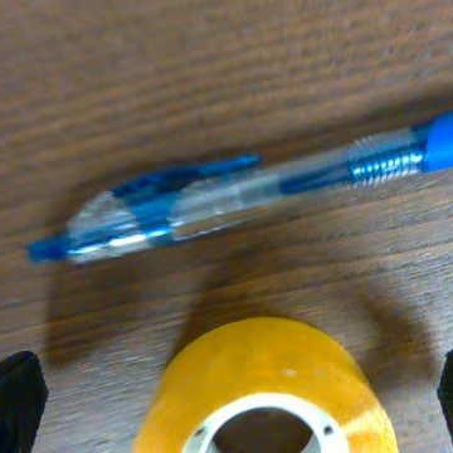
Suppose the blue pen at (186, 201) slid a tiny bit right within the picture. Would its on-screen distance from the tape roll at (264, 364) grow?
no
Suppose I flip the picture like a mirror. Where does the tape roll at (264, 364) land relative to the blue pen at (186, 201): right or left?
left
